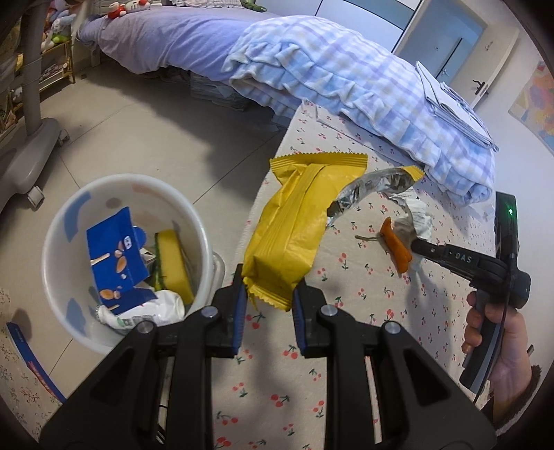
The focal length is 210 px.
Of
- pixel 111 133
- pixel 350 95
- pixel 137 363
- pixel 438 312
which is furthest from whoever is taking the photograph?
pixel 111 133

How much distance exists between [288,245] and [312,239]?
1.3 cm

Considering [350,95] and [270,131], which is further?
[270,131]

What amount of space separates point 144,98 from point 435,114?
1.059 metres

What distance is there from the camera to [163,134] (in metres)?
0.651

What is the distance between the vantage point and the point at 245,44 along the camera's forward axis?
0.373 metres

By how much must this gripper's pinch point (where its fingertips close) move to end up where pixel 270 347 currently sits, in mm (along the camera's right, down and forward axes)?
(2, 72, 22)

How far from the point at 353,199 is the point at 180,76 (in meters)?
1.093

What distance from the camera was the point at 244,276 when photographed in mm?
106

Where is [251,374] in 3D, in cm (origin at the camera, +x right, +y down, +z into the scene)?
(-1.4, 12.5, 13.6)

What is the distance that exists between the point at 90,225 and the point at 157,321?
0.485 ft

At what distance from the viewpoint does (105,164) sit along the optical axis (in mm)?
522

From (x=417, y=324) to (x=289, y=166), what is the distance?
0.257 metres

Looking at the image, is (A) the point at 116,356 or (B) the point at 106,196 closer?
(A) the point at 116,356

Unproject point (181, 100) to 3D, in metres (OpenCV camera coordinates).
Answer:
(-0.383, -0.519, 0.779)

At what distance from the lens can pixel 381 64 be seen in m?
0.317

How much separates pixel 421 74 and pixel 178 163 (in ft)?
2.449

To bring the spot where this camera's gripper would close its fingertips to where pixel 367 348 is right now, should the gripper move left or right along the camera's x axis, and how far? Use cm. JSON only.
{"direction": "right", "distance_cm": 3.8}

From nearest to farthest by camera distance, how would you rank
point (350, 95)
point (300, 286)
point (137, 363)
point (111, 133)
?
point (137, 363) < point (300, 286) < point (350, 95) < point (111, 133)

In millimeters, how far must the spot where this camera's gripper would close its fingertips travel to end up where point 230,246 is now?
410

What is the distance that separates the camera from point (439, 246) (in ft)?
0.611

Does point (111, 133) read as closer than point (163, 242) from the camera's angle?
No

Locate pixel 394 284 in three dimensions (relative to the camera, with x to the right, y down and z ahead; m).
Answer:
(0.158, 0.083, 0.223)

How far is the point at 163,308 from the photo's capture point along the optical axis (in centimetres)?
18.2

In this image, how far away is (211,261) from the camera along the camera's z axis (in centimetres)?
18.7

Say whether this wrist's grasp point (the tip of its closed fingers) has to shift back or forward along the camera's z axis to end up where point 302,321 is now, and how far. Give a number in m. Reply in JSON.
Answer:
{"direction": "back", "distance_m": 0.054}

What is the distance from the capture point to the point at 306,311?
81mm
